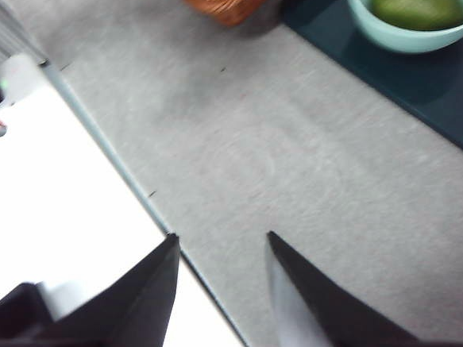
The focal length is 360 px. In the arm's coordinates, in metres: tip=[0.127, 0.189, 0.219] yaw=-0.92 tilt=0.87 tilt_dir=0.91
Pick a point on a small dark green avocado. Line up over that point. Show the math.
Small dark green avocado: at (417, 2)
Spot straight below the gripper: (288, 298)
Error right in the image: about 0.133 m
Error up in the image: about 0.229 m
Image right, in the arm's axes = (cos(yaw), sin(yaw)) = (cos(-0.92), sin(-0.92)) = (0.606, -0.796)
Image up, in the arm's axes = (-sin(yaw), cos(yaw)) = (0.796, 0.606)
Move = error right * image right + error up * image up = 0.133 * (0.606, -0.796) + 0.229 * (0.796, 0.606) = (0.263, 0.033) m
New position = tip + move = (0.127, 0.189) + (0.263, 0.033) = (0.390, 0.222) m
Length of the move = sqrt(0.263^2 + 0.033^2) = 0.265 m
Lined up already (within 0.02 m)? 0.265 >= 0.02, so no
